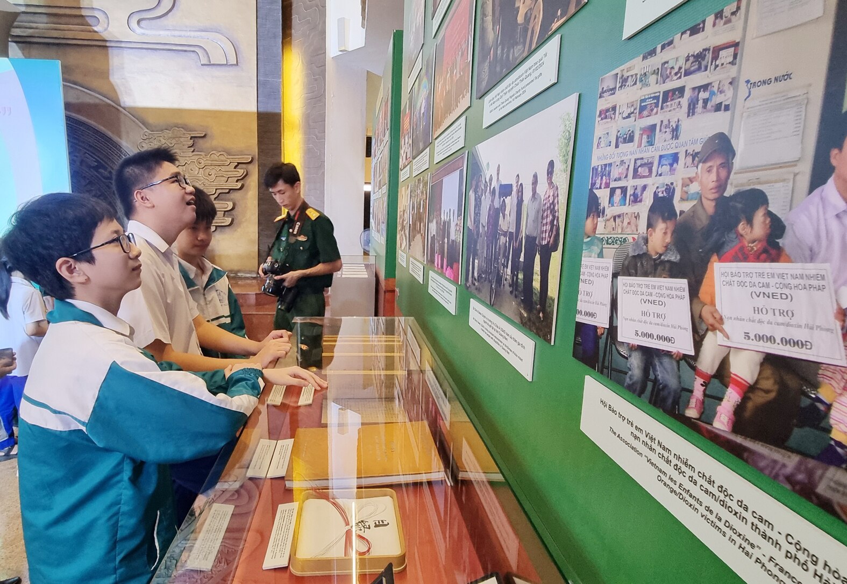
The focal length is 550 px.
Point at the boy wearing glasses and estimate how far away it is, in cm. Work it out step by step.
Position in the image: (162, 275)
Edges: (131, 156), (207, 370)
Size in the image = √((207 − 131)² + (370 − 156)²) = 227 px
Actual size ≈ 63.3 cm
Distance from the camera = focal length × actual size ÷ size in the image = 550 × 63.3 ÷ 227 = 153.4 cm
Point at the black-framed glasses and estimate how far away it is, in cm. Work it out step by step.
Position in the image: (119, 240)
Edges: (68, 256), (135, 239)
Size in the image = √((135 − 68)² + (256 − 239)²) = 69 px
Actual size ≈ 15.3 cm
Distance from the camera = focal length × actual size ÷ size in the image = 550 × 15.3 ÷ 69 = 122.0 cm
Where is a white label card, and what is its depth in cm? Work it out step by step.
Position in the image: (524, 83)
Edges: (482, 122), (561, 45)
Size in the image = √((561 − 482)² + (122 − 45)²) = 110 px
Actual size ≈ 17.8 cm
Distance from the camera = focal length × actual size ÷ size in the image = 550 × 17.8 ÷ 110 = 89.0 cm
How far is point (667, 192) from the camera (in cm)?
56.9
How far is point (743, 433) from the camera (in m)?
0.49
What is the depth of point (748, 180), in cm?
49.2
